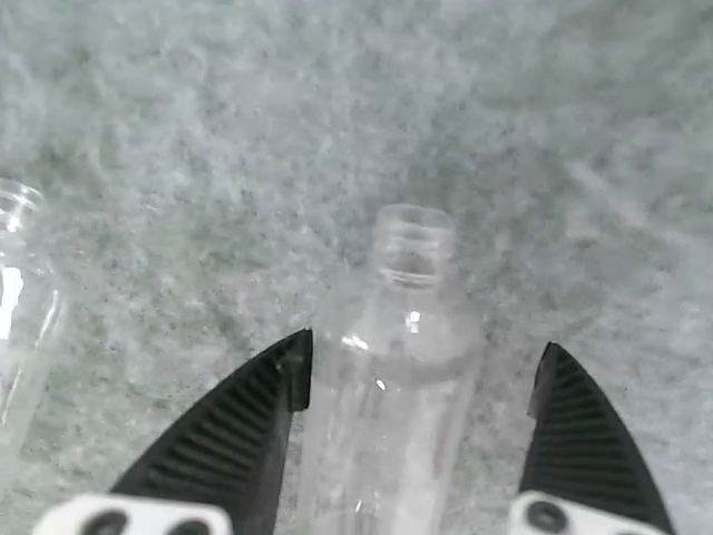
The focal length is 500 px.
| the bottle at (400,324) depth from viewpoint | 5.6in |
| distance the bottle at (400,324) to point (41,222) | 4.1in |
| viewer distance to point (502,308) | 5.9in |
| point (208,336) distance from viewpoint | 6.0in |
